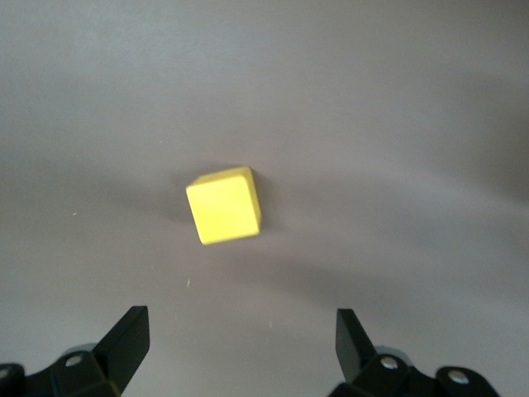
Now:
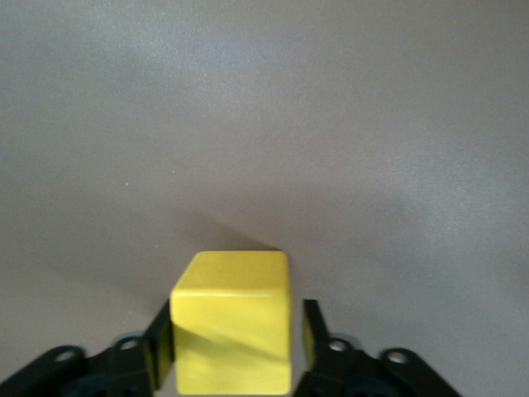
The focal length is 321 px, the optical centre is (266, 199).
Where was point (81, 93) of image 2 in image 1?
[125, 94]
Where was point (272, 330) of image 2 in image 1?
[248, 194]
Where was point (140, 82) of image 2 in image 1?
[156, 81]
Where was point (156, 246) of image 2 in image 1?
[183, 174]
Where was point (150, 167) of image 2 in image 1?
[171, 128]
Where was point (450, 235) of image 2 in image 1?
[350, 136]
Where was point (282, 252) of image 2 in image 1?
[254, 164]
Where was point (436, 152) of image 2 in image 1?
[330, 88]
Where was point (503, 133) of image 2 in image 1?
[367, 70]
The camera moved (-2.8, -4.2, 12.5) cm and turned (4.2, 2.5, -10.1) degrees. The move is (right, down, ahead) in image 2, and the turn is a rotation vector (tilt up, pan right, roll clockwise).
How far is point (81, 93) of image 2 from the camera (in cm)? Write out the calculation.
In image 1: (125, 94)
Lens distortion: small
With the camera's turn undone = (125, 94) rotated by (-4.2, -2.5, 10.1) degrees = (130, 94)
Shift in x = 130 − 81 = 49 px
Pixels from centre = 130 − 266 = -136 px
Depth = (focal length × move right − pixels from centre × move ahead) ÷ shift = (321 × (-2.8) − (-136) × 12.5) ÷ 49 = (-898.8 − (-1700)) ÷ 49 = 801.2 ÷ 49 = 16.4 cm
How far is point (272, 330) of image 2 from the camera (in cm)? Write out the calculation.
In image 1: (248, 194)
Lens distortion: small
With the camera's turn undone = (248, 194) rotated by (-4.2, -2.5, 10.1) degrees = (233, 213)
Shift in y = 213 − 330 = -117 px
Pixels from centre = 213 − 199 = 14 px
Depth = (focal length × move down − pixels from centre × move ahead) ÷ shift = (321 × (-4.2) − 14 × 12.5) ÷ (-117) = (-1348.2 − 175) ÷ (-117) = -1523.2 ÷ (-117) = 13.0 cm
